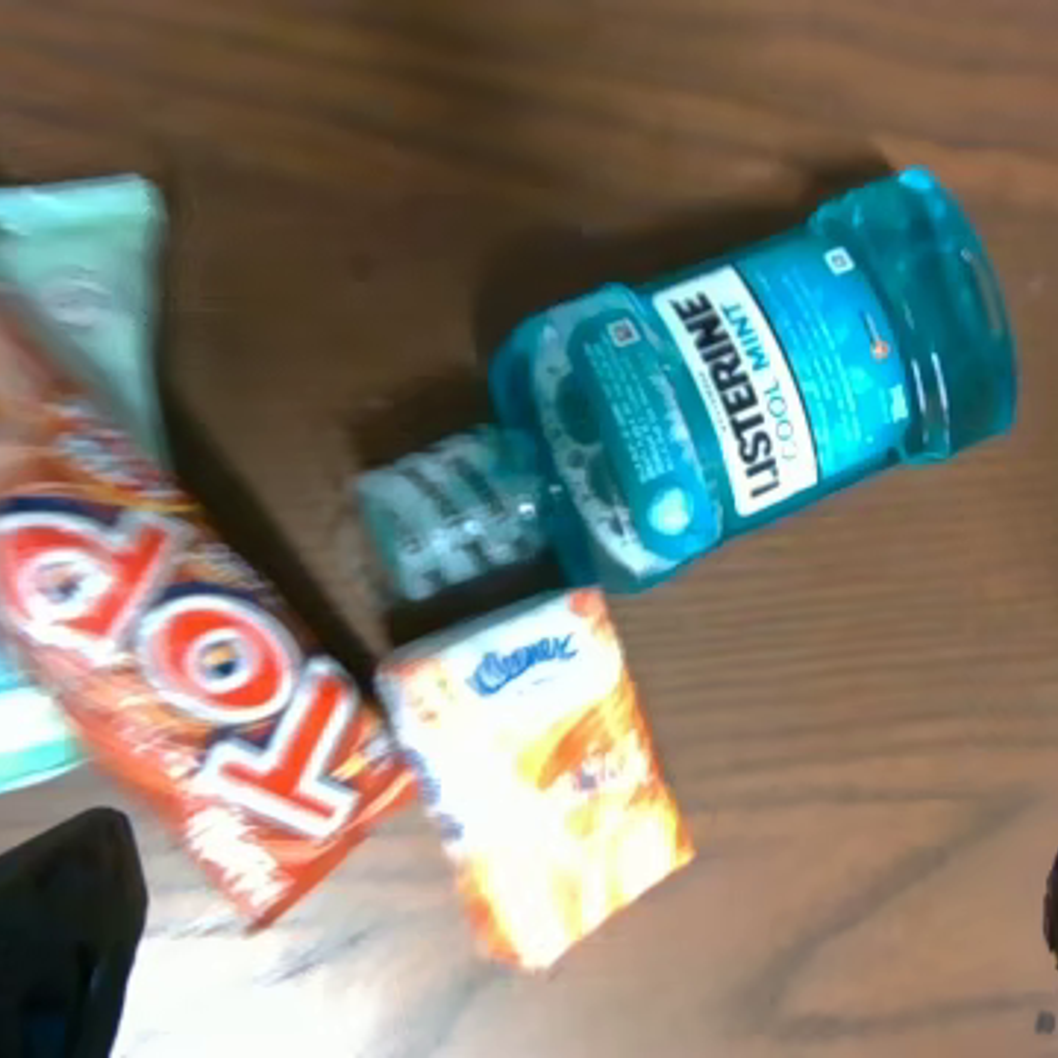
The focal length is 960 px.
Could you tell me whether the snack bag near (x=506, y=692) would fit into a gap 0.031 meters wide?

no

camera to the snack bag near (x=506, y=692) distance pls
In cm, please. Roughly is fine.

approx. 21 centimeters

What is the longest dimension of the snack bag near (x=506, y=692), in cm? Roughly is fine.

approx. 8 centimeters

